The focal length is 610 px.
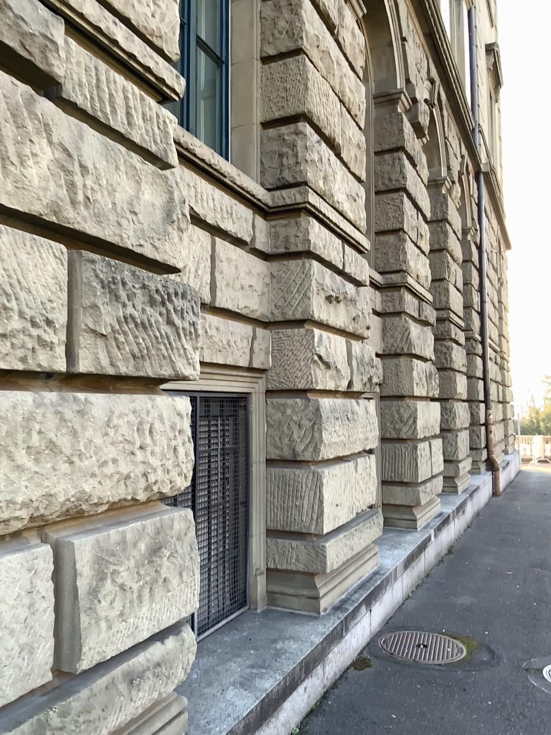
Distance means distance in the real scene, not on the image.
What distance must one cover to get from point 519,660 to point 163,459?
10.5 ft

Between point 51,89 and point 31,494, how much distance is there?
1.44m

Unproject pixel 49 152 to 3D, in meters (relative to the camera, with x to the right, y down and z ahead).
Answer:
(-0.76, -0.70, 2.06)

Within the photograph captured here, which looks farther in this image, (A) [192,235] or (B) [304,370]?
(B) [304,370]

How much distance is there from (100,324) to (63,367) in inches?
8.7

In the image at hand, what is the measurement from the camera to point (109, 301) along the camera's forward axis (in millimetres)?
2258

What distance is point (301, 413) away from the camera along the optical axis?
4414 mm

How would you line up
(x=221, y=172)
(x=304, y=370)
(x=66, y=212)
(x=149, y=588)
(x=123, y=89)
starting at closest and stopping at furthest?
1. (x=66, y=212)
2. (x=149, y=588)
3. (x=123, y=89)
4. (x=221, y=172)
5. (x=304, y=370)

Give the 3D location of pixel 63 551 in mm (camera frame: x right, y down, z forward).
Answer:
(-702, 637, 2029)

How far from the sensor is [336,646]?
13.3 feet

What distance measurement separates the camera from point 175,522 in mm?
2566

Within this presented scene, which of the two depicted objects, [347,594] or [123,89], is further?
[347,594]

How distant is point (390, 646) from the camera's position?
4.39m

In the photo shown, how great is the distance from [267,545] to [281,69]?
3.51m

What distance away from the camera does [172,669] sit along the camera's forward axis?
2508mm

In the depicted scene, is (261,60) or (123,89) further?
(261,60)

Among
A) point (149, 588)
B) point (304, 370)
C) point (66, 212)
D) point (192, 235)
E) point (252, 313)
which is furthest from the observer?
point (304, 370)

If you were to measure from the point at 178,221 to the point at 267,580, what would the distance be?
8.94ft

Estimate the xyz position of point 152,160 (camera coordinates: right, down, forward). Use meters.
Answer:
(-0.55, -0.89, 2.73)

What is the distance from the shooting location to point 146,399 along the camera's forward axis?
98.4 inches

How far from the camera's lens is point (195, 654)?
11.1ft

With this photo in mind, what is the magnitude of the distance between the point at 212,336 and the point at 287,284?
0.93m

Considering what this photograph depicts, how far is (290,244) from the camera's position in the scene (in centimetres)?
455
